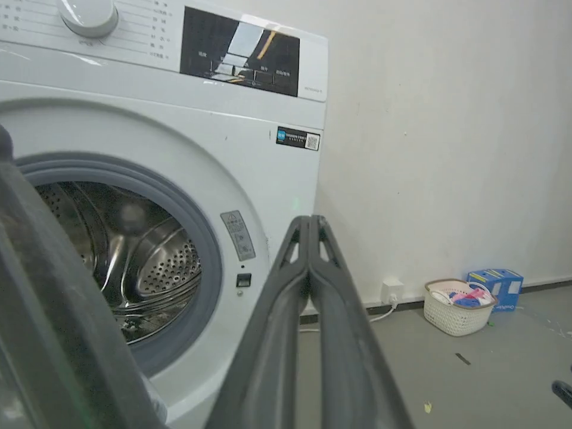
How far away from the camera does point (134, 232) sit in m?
0.730

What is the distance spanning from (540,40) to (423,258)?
110.9cm

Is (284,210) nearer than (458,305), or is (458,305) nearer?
(284,210)

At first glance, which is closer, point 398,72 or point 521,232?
point 398,72

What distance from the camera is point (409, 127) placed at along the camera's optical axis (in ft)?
3.484

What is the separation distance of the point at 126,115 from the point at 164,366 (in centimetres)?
35.6

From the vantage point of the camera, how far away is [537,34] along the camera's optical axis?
1.103 m

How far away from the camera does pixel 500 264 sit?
4.634 ft

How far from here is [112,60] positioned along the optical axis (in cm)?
33.0

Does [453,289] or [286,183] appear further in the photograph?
[453,289]

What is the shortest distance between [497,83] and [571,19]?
0.557 metres

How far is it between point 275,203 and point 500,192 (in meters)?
1.349

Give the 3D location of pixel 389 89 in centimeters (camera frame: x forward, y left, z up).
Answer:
(100.1, -37.2, 45.1)

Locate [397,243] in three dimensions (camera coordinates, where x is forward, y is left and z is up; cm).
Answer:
(119.3, -46.9, -12.7)

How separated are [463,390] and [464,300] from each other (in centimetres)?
38.9

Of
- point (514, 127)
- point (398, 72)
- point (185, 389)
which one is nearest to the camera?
point (185, 389)

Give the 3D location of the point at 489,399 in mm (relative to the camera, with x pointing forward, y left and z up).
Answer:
(824, -624, -574)

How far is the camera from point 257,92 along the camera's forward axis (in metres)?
0.381

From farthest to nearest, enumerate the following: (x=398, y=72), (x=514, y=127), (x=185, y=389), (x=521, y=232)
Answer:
(x=521, y=232)
(x=514, y=127)
(x=398, y=72)
(x=185, y=389)

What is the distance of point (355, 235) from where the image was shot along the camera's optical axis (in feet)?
3.676

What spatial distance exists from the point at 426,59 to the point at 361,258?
31.49 inches

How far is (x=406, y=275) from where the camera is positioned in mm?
1252

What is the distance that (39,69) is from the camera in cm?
31.3
